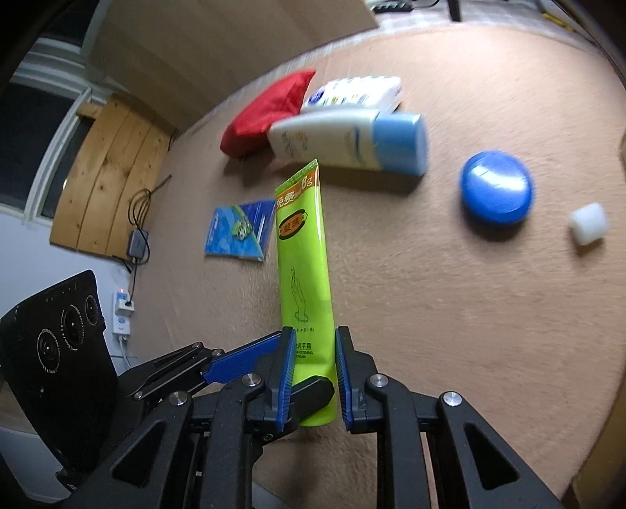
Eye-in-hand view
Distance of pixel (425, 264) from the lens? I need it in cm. 13.2 centimeters
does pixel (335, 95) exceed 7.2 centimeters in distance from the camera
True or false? true
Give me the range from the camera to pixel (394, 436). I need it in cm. 5.1 centimeters
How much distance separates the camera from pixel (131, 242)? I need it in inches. 16.8 inches
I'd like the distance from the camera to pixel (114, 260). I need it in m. 0.462 meters
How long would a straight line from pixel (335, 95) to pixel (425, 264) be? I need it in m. 0.148 meters
